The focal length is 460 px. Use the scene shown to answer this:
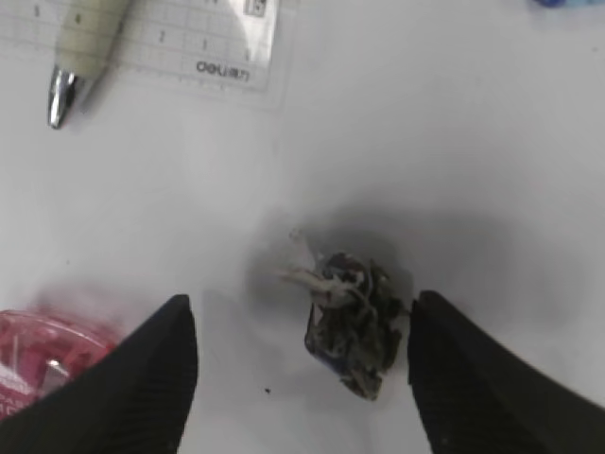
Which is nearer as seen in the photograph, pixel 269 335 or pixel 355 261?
pixel 355 261

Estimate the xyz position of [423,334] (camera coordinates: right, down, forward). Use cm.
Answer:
(2.7, 2.9, 10.7)

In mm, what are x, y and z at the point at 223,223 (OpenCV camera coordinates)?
(-23, 4, 129)

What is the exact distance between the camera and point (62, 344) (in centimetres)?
13.0

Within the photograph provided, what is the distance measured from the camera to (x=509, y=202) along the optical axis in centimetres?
11.9

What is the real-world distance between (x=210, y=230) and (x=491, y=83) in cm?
8.2

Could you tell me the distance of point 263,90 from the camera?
11.9cm

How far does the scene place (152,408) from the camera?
0.089 m

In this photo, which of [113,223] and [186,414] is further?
[113,223]

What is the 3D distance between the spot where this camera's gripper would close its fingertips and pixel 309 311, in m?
0.012

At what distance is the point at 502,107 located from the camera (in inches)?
4.49

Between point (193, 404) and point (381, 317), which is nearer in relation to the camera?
point (381, 317)

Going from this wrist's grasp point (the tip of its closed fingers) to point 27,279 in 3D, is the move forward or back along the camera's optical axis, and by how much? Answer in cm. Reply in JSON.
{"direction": "forward", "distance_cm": 1.9}

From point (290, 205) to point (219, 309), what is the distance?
0.038 meters

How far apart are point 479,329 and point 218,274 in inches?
2.81

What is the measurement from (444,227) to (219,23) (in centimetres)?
7.7

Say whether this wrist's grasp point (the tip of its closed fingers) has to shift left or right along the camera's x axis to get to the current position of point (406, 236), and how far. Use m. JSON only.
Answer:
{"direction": "right", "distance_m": 0.029}

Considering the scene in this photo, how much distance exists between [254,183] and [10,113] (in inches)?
2.74

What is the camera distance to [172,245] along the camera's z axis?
132 millimetres

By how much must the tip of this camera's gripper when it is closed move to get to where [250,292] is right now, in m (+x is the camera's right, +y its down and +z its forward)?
(-0.015, -0.001, 0.012)

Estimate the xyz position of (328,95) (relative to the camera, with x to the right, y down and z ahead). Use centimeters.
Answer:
(0.6, -2.9, 11.8)

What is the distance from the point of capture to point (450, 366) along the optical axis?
0.303ft

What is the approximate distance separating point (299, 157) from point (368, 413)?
7.9cm

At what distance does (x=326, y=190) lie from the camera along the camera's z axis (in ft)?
0.406

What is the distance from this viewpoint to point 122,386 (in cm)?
7.7
